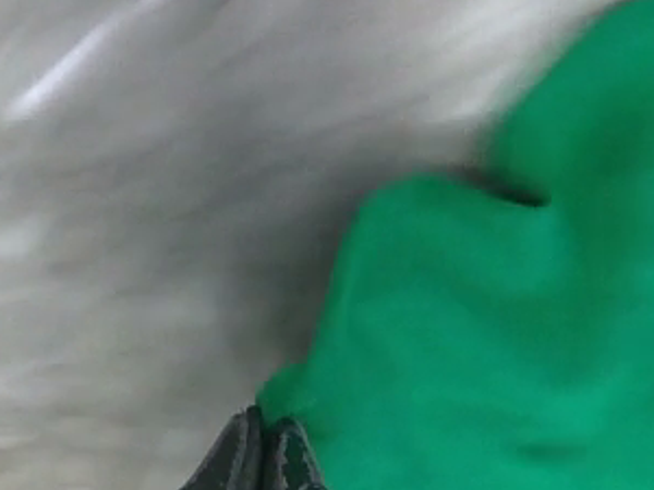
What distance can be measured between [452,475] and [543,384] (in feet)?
0.114

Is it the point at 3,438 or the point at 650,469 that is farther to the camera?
the point at 650,469

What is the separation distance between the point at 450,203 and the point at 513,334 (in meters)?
0.035

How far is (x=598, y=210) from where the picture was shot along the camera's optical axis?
0.622 feet

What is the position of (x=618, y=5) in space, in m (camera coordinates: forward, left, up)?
(0.181, -0.059, 0.048)

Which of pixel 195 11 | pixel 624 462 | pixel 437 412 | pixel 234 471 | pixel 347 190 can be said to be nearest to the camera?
pixel 234 471

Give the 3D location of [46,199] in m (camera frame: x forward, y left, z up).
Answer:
(0.160, 0.053, 0.008)

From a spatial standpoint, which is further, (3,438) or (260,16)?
(3,438)

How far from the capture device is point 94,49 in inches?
5.92

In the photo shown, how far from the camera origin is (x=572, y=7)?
177mm

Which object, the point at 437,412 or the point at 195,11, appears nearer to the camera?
the point at 195,11

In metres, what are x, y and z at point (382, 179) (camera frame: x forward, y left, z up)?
(0.182, -0.012, 0.013)

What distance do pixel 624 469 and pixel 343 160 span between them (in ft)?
0.399

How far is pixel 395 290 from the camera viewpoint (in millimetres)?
187

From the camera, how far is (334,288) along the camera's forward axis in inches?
7.43

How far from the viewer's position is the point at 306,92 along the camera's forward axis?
16.7cm

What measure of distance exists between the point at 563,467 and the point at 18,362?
0.461 ft

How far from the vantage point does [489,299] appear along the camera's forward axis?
0.191 m

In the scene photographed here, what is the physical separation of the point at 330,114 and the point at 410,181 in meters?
0.025

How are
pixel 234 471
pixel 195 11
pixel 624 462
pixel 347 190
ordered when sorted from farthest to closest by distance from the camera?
pixel 624 462 → pixel 347 190 → pixel 195 11 → pixel 234 471

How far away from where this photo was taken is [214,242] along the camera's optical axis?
0.176m

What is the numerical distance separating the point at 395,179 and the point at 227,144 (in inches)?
1.49

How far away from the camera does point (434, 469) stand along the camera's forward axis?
0.697ft
